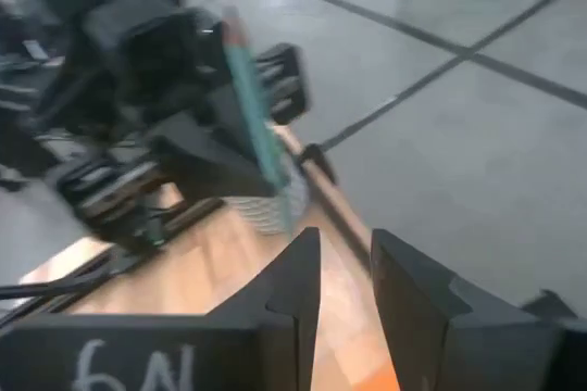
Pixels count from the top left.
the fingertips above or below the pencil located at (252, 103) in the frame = Below
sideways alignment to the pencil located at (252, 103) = Left 3.4 centimeters
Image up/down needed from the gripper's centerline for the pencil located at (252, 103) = Up
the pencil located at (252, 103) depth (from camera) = 15.1 centimeters
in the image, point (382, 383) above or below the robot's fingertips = Below
